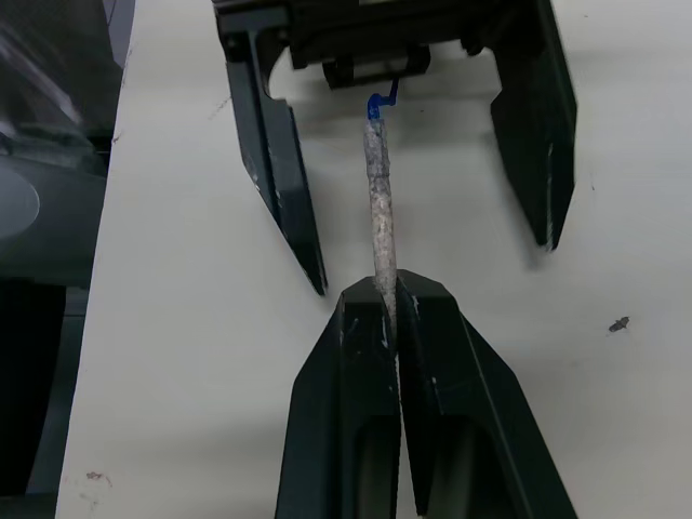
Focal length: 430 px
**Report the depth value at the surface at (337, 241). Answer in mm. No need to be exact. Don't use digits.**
One hundred thirty-eight millimetres

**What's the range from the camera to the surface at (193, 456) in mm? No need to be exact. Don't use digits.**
One hundred nineteen millimetres

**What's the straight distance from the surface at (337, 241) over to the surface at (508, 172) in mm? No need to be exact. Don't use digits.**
Sixty-one millimetres

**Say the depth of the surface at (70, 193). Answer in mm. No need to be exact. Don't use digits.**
Three hundred eight millimetres

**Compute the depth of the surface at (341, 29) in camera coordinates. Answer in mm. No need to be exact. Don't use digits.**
One hundred twenty millimetres

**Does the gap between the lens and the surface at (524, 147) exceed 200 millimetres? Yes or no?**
No

